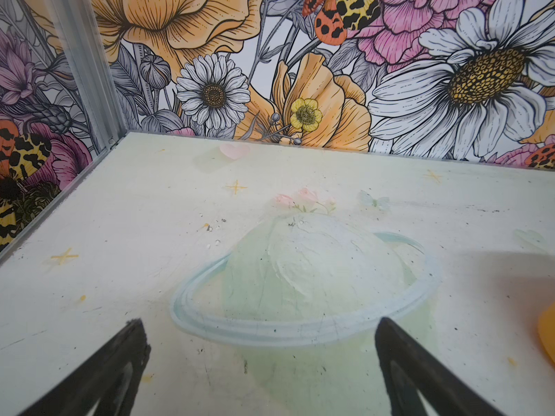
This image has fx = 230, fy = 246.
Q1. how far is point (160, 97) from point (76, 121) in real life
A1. Estimated: 135 millimeters.

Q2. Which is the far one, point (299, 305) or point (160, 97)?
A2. The more distant is point (160, 97).

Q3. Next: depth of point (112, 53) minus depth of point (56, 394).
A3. About 302 millimeters further away.

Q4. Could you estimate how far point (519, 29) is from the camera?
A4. About 363 millimeters from the camera.

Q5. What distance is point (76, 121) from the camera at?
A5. 349 millimeters, roughly.

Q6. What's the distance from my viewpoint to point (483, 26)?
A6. 358 millimeters or so.

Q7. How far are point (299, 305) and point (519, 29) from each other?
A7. About 495 millimeters apart.

